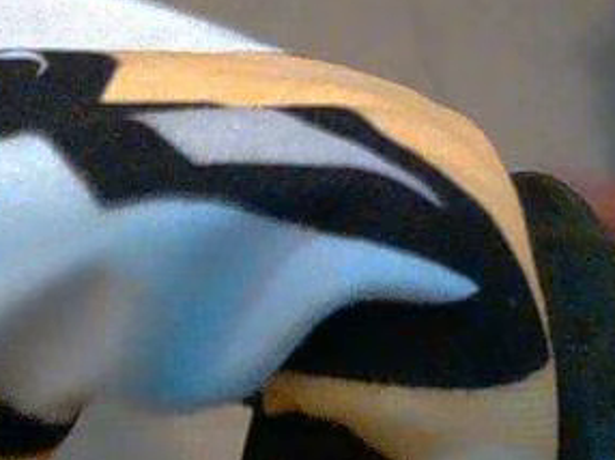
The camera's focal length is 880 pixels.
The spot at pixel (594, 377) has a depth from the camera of 6.2 cm.
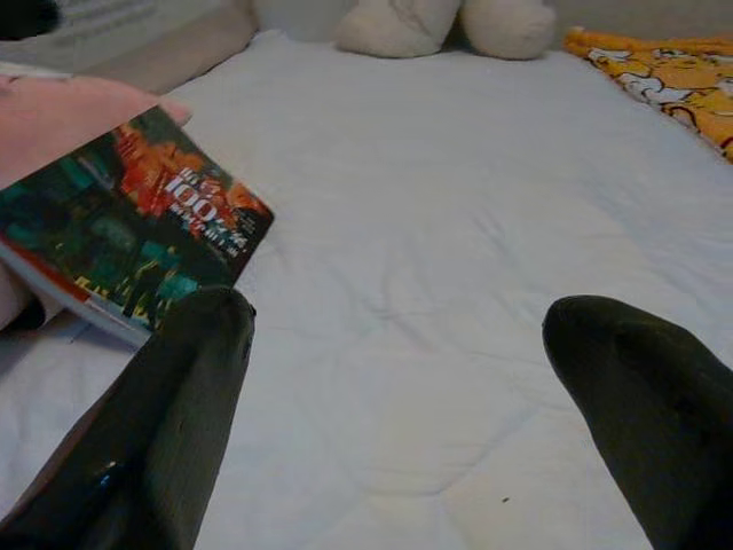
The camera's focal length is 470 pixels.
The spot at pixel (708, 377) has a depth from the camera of 6.5 cm.
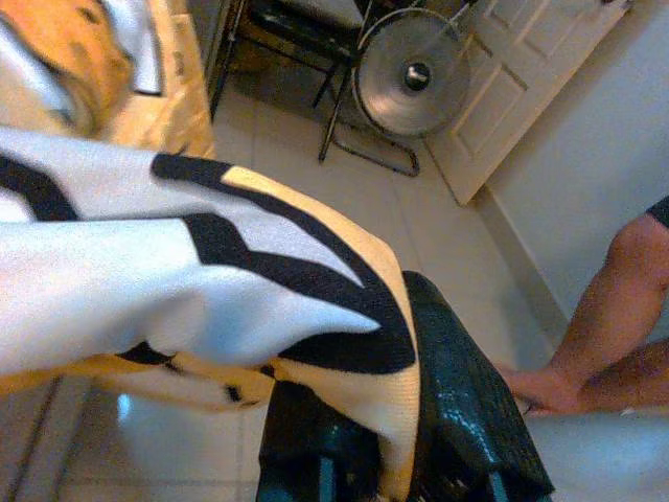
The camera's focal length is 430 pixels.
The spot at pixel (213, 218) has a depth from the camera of 6.2 cm.
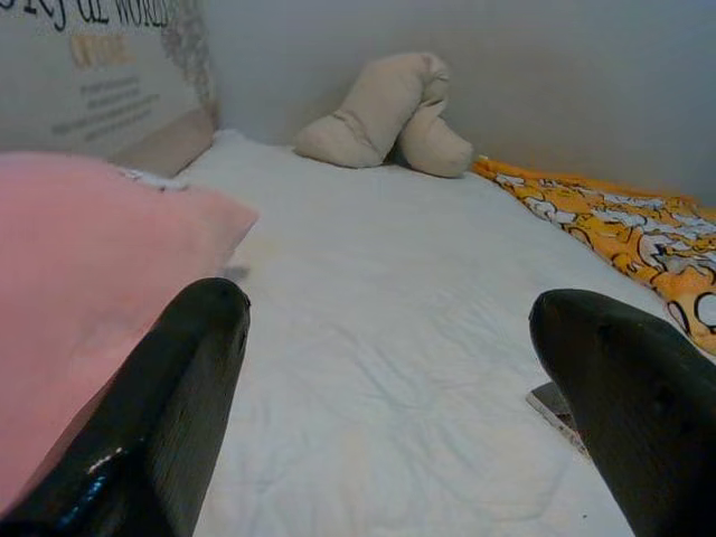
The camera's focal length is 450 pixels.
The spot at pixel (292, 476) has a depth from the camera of 31.2 cm.
